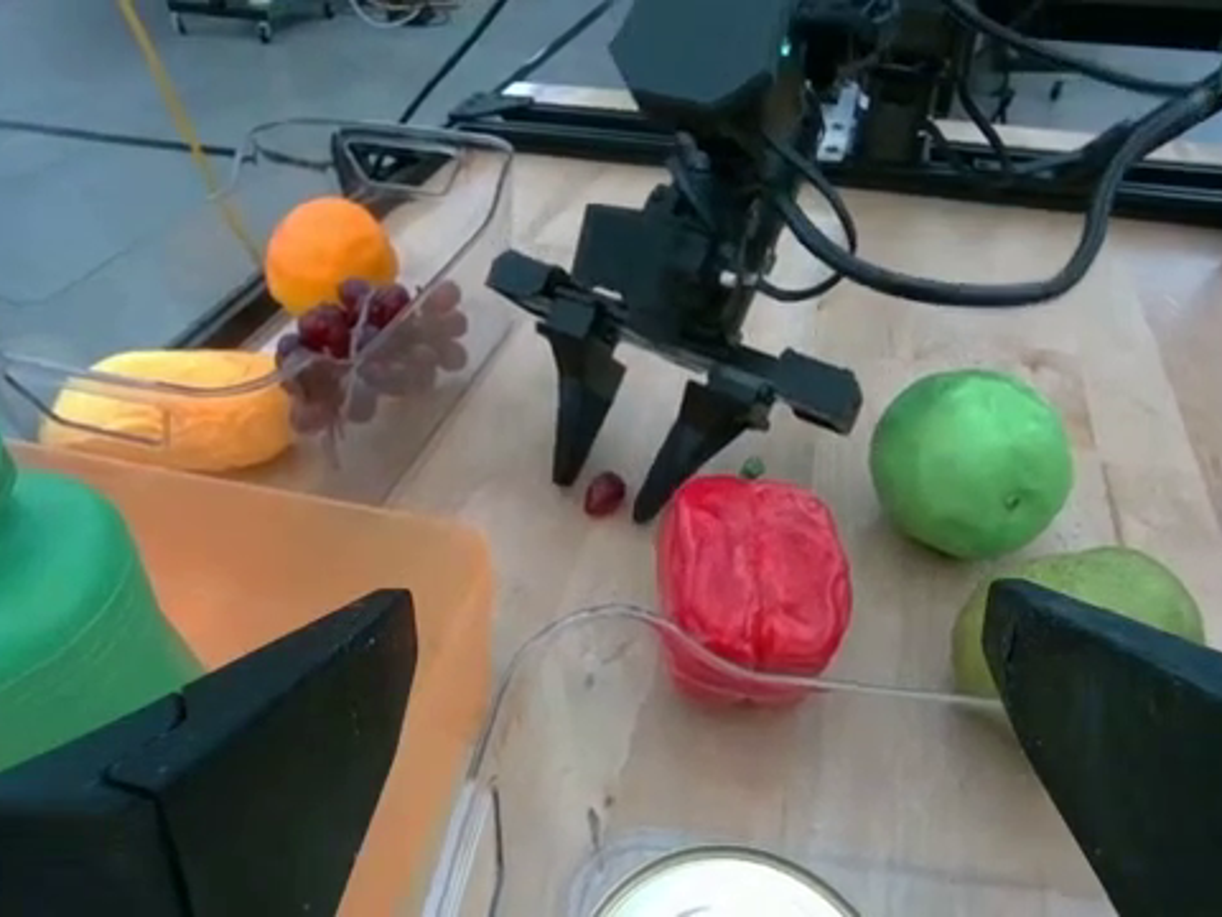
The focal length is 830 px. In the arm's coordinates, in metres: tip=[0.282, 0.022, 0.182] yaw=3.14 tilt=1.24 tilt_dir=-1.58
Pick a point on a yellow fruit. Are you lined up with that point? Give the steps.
Yellow fruit: at (184, 406)
Where the gripper would land if lowered straight down: below the picture
Error right in the picture ≈ -0.181 m
Error up in the picture ≈ 0.194 m
Picture right, in the arm's axes = (cos(yaw), sin(yaw)) = (cos(3.14), sin(3.14)) = (-1.000, 0.002)
Picture up, in the arm's axes = (-sin(yaw), cos(yaw)) = (-0.002, -1.000)
Move = error right * picture right + error up * picture up = -0.181 * (-1.000, 0.002) + 0.194 * (-0.002, -1.000) = (0.181, -0.194) m
New position = tip + move = (0.282, 0.022) + (0.181, -0.194) = (0.463, -0.172) m
Distance to move = sqrt(0.181^2 + (-0.194)^2) = 0.265 m
Lined up (within 0.02 m)? 0.265 >= 0.02, so no
